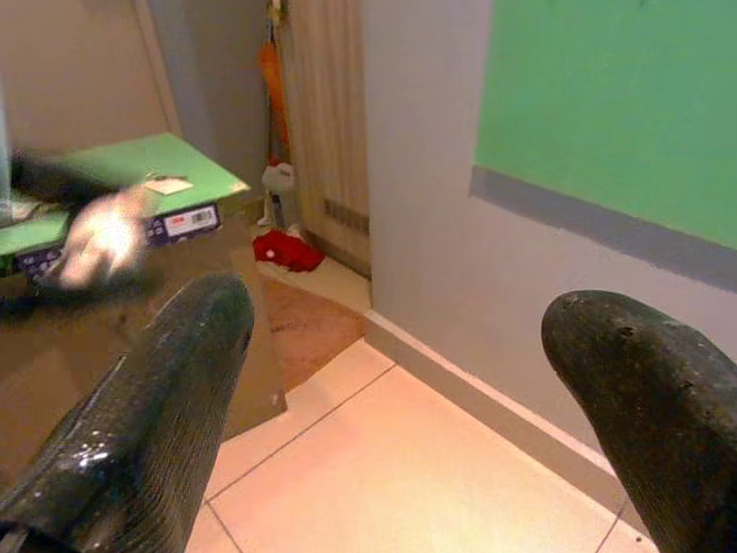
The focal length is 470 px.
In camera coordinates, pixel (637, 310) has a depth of 82 mm.
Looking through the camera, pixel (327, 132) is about 1259 mm away.
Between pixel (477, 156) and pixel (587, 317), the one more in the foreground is pixel (587, 317).
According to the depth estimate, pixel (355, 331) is 1232 mm from the camera.
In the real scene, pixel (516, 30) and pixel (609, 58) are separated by 133 mm, point to point.
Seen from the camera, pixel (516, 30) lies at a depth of 626 mm.
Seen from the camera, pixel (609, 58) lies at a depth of 557 mm.
